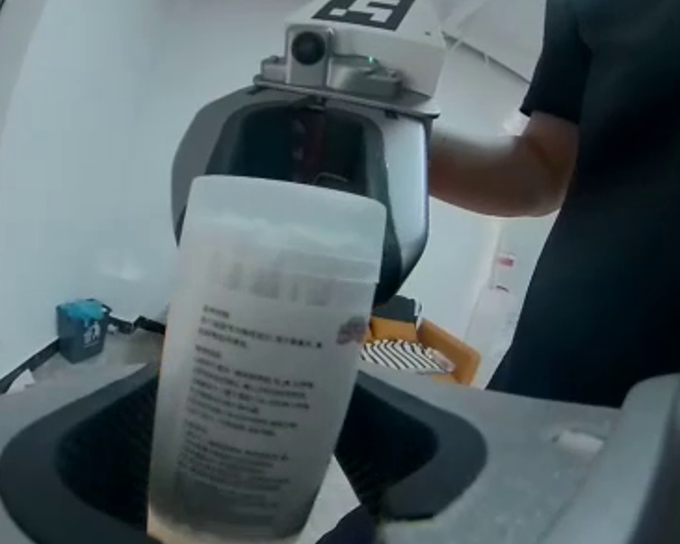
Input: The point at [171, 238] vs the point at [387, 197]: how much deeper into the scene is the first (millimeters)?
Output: 1492 millimetres.
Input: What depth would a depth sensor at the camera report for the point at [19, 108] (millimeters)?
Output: 415 millimetres.
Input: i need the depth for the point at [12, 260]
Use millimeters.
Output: 592 millimetres.
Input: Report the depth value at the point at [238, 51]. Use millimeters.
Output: 1404 millimetres.
